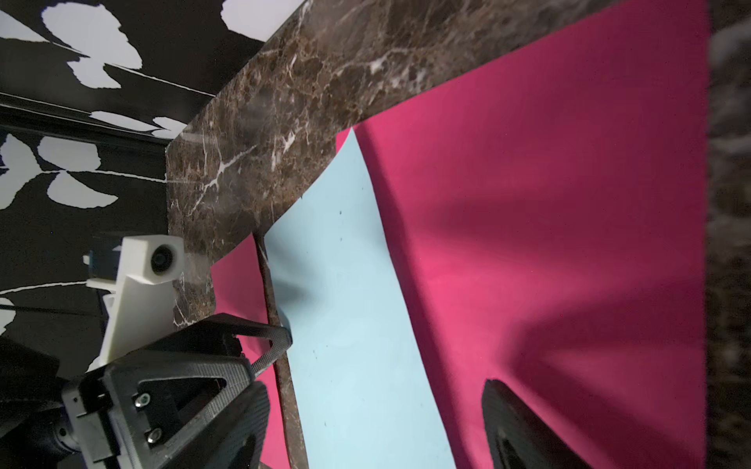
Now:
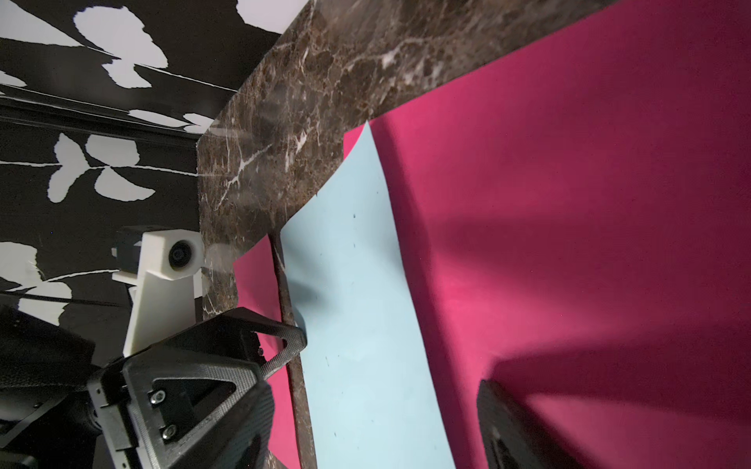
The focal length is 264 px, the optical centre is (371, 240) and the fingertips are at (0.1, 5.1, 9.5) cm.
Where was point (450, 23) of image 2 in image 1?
[431, 36]
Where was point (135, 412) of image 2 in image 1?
[117, 417]
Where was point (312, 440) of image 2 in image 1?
[301, 434]
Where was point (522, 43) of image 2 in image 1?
[491, 56]
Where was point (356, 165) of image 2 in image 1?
[342, 165]
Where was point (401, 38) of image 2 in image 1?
[388, 48]
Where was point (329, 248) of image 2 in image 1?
[315, 245]
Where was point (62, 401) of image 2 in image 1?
[22, 423]
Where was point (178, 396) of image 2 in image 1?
[163, 399]
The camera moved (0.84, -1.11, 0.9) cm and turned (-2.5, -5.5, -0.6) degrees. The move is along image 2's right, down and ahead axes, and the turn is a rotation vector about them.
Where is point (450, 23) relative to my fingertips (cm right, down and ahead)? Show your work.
In image 1: (431, 36)
Lens distortion: small
Without the rotation = (431, 36) rotated by (2.5, 5.5, 0.6) degrees = (463, 12)
Parallax in x = 463 − 450 = 13 px
Pixels from centre = 463 − 371 = 92 px
Depth = (focal length × move right − pixels from centre × move ahead) ÷ parallax = (264 × 0.84 − 92 × 0.9) ÷ 13 = (221.76 − 82.8) ÷ 13 = 138.96 ÷ 13 = 10.7 cm
Right of the camera ≈ 3.2 cm
Down from the camera ≈ -8.3 cm
Offset = (right, down, depth) − fingertips = (3.2, -8.3, 10.7) − (0.1, 5.1, 9.5) = (3.1, -13.4, 1.2) cm
Would closing now pinch that exact spot? no
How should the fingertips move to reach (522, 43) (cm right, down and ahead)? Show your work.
In image 1: (491, 56)
Lens distortion: small, but non-square pixels can throw off triangulation
Estimated depth ≈ 8.3 cm
Right of the camera ≈ 4.8 cm
Down from the camera ≈ -5.8 cm
Offset = (right, down, depth) − fingertips = (4.8, -5.8, 8.3) − (0.1, 5.1, 9.5) = (4.7, -10.9, -1.2) cm
Would closing now pinch that exact spot? no
